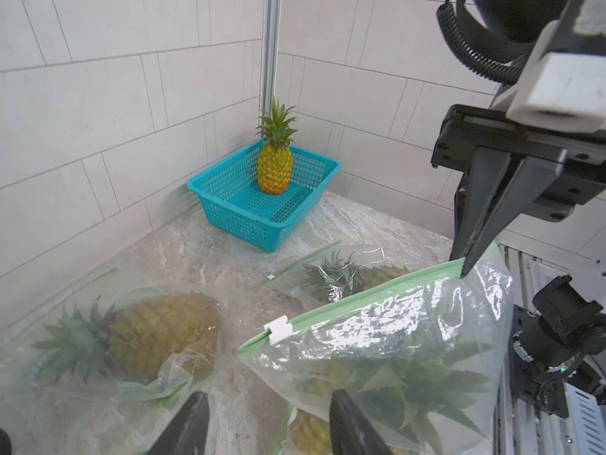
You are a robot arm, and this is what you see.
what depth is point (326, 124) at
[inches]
Somewhere near 32.1 inches.
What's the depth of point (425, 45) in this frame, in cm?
Roughly 64.7 centimeters from the viewpoint.
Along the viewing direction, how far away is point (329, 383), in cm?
Its depth is about 18.6 centimeters.
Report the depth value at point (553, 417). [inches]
That's 17.1 inches.
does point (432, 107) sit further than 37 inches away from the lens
No
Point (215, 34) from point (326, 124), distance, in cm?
The distance is about 35.6 centimeters.
